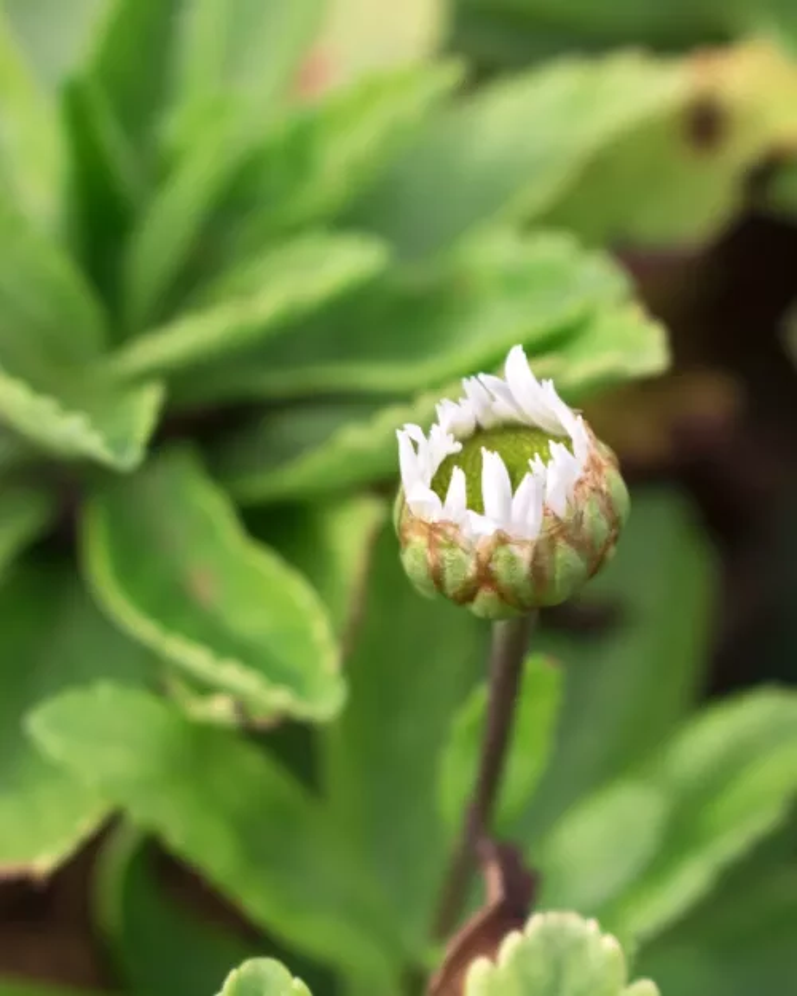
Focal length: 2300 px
farther from camera (the green leaf near (435, 322) vs the brown stem near (488, 765)): green leaf
the white petal near (528, 391) depth from viewpoint (cm): 14.5
more distant of the point at (281, 789) / the green flower center near (506, 448): point at (281, 789)
the point at (375, 840) / the white petal near (528, 391) distance (cm): 7.7
measured distance the green leaf near (435, 322) to the green flower center near (506, 448) (cm): 6.2
distance from camera to the point at (652, 850) (cm): 18.6
